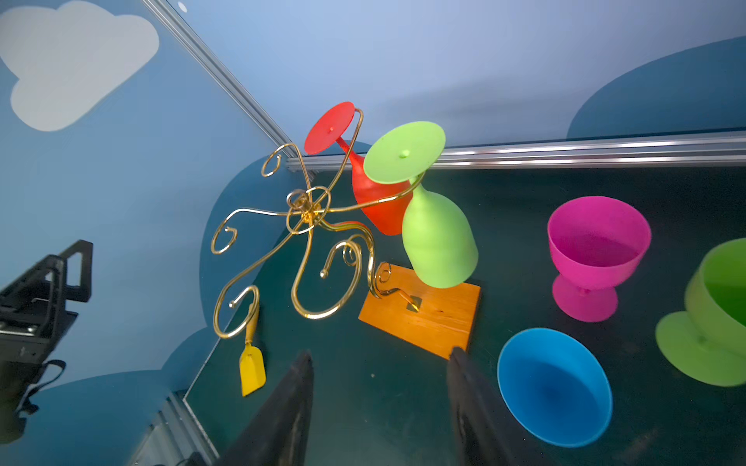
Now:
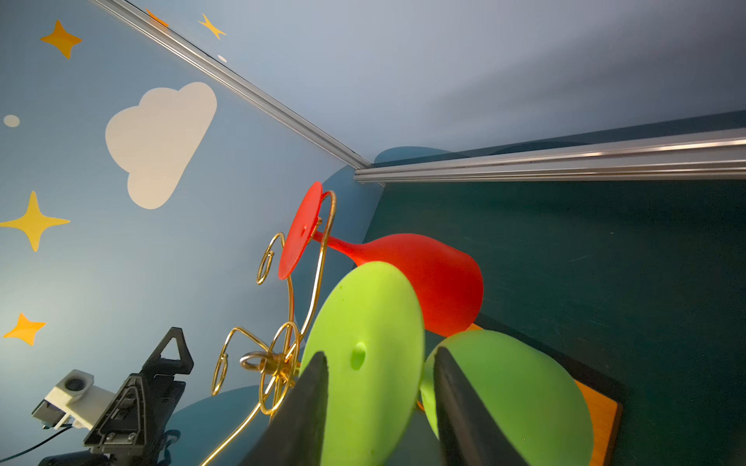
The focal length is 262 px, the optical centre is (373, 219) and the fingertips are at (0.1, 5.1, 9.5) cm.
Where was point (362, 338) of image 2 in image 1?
[407, 148]
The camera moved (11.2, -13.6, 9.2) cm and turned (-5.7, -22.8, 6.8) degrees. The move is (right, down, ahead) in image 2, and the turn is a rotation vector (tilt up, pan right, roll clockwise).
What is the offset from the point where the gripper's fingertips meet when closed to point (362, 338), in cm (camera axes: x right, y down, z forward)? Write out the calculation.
Same point in image 1: (407, 148)
Lens distortion: small, but non-square pixels can throw off triangulation
Depth by eye ≈ 11.1 cm
Right of the camera ≈ -0.5 cm
Down from the camera ≈ 4.7 cm
From the fingertips = (right, down, depth) − fingertips = (-0.5, 4.7, 11.1) − (0.1, 5.1, 9.5) = (-0.6, -0.4, 1.6) cm
Is that point where the fingertips would close? no
